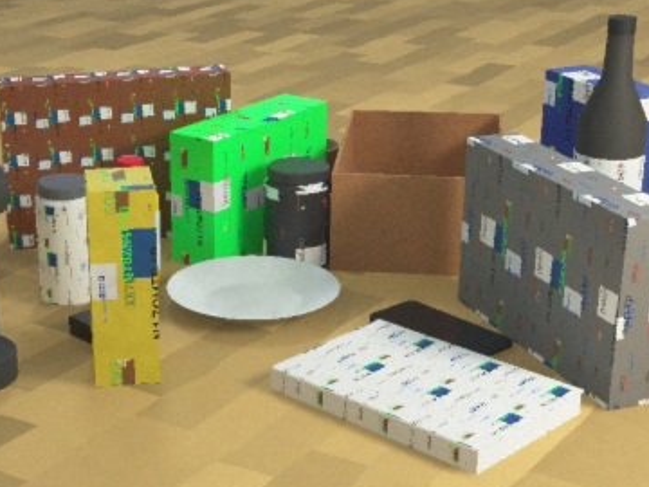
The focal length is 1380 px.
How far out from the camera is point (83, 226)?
1.51 meters

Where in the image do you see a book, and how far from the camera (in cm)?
(428, 394), 130.2 cm

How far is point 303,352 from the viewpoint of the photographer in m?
1.38

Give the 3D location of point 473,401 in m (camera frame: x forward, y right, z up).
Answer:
(1.290, 0.136, -0.145)

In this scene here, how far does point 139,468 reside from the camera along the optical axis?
1.20 meters

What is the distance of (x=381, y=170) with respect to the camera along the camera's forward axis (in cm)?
192.7

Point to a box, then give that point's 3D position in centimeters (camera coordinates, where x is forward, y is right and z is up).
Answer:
(570, 266), at (136.0, 23.4, -2.2)

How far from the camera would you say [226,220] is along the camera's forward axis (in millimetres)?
1647

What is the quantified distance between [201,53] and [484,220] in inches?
55.82

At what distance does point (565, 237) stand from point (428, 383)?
7.67 inches

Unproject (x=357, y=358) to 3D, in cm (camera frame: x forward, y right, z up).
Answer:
(137.4, 3.3, -11.3)

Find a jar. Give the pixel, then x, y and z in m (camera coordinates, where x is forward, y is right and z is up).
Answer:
(62, 240), at (1.504, -0.288, 0.003)

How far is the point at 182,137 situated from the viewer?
1621 mm

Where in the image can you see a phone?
[444, 327]

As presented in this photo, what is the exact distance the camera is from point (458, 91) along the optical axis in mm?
2514

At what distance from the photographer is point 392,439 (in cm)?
126.5

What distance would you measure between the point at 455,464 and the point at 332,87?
140.2 centimetres
